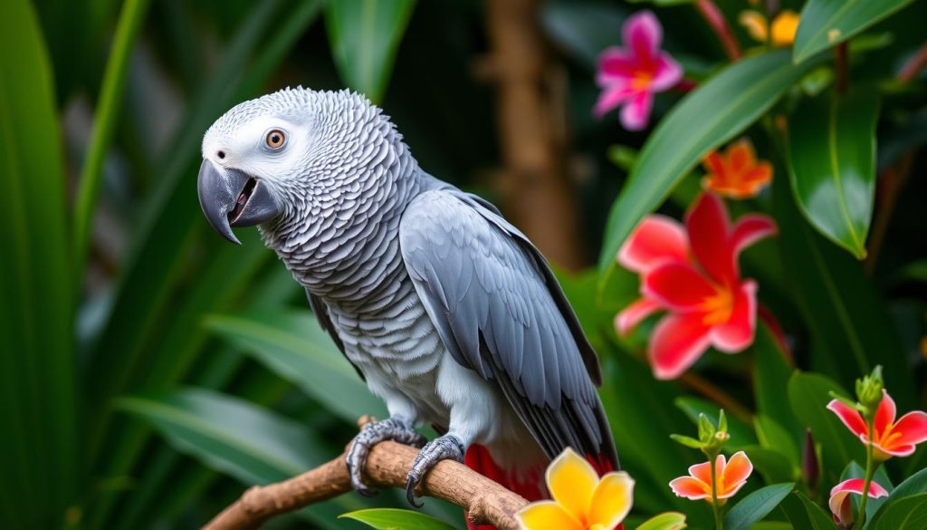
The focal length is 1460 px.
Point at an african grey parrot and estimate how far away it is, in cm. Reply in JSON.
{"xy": [410, 285], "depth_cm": 73.2}
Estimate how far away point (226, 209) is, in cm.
68.7
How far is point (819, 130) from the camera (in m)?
0.899
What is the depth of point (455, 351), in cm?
72.4
